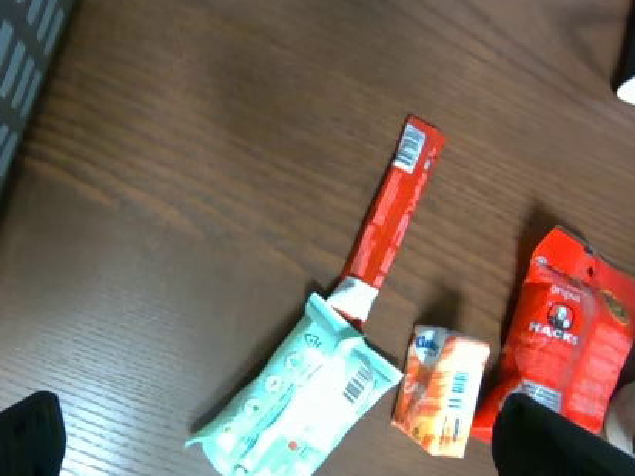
Suppose the package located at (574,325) gets nudged to the left in the picture; would it end up more centred?
Yes

Suppose you stand behind the camera facing the same way. Which shoulder, left or right, is the package farther from?
Left

